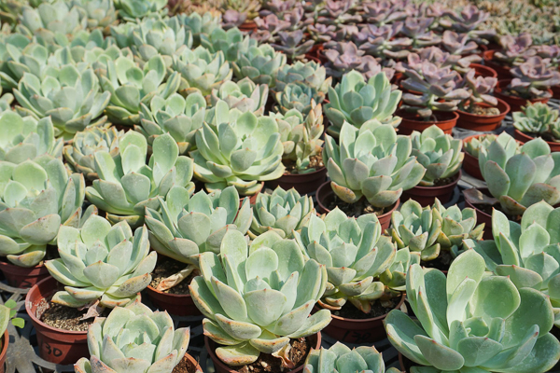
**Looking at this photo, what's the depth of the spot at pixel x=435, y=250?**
617 millimeters

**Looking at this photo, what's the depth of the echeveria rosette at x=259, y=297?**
476 millimeters

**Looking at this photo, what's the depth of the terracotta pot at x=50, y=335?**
540 millimeters

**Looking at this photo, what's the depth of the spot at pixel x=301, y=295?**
510 millimeters

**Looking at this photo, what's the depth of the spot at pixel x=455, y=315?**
501 millimeters

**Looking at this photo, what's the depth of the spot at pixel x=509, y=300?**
494 millimeters

